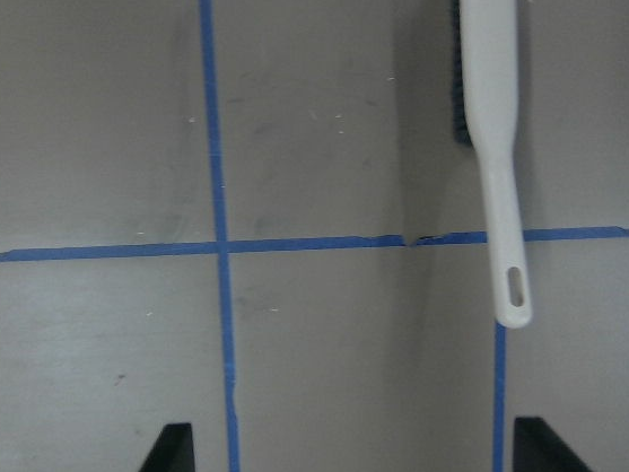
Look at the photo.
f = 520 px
Operator: I'm trying to figure out how much farther back the spot at x=453, y=460 is than the spot at x=506, y=252. Any idea?
Robot: About 93 millimeters
Operator: I'm trying to figure out how much farther back the spot at x=262, y=357 is than the spot at x=501, y=80. Any idea?
Robot: About 70 millimeters
Operator: From where this photo was taken, how far away is the spot at x=190, y=308?
Robot: About 444 millimeters
